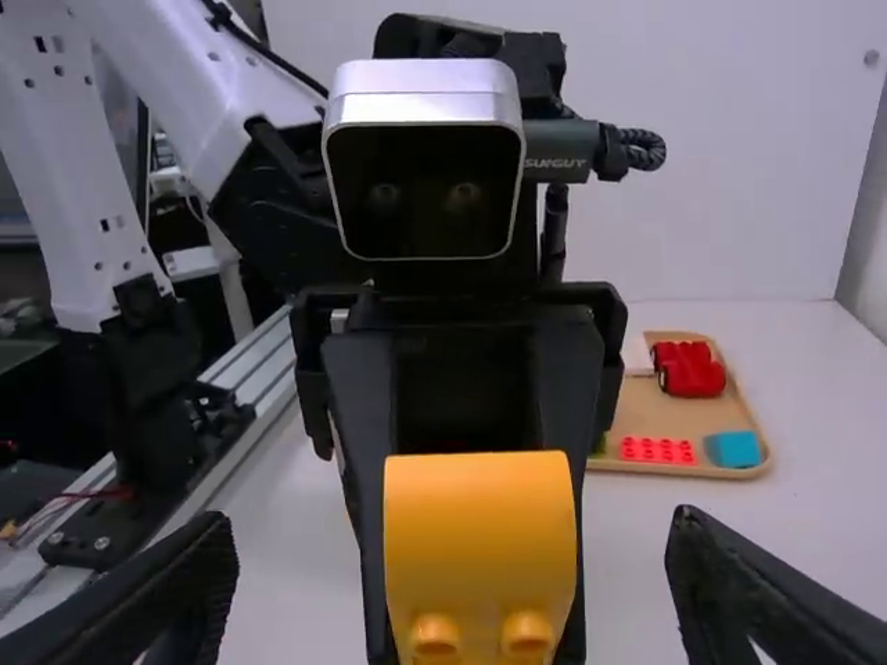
block visible? Write 1 for yes and 0 for no.
1
